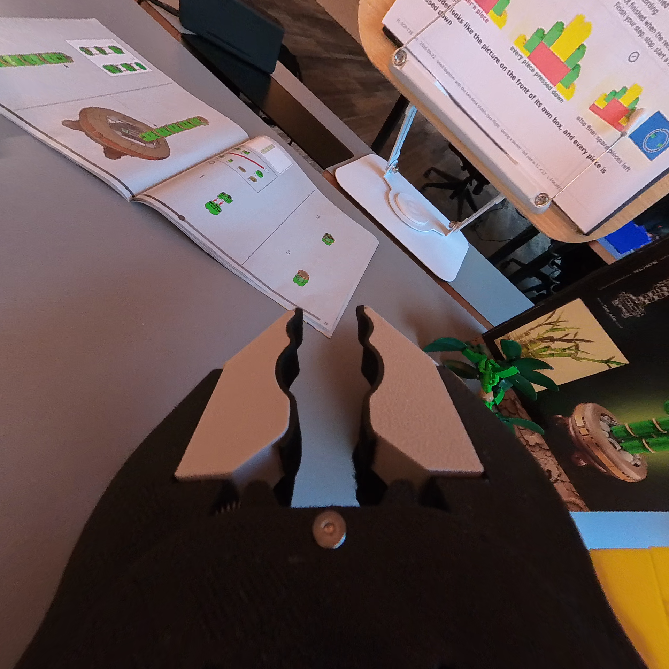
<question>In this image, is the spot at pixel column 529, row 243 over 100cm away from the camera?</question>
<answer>Yep</answer>
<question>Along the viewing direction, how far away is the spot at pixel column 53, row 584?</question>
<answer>Close to 11.9cm.</answer>
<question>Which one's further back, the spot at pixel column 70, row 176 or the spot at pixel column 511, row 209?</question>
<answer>That's the spot at pixel column 511, row 209.</answer>
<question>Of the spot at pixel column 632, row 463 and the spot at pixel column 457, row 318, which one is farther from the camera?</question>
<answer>That would be the spot at pixel column 457, row 318.</answer>
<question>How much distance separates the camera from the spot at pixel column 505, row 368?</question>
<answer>Estimated at 25.3cm.</answer>
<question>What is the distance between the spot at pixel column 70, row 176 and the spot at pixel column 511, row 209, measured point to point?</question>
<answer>approx 415.7cm</answer>
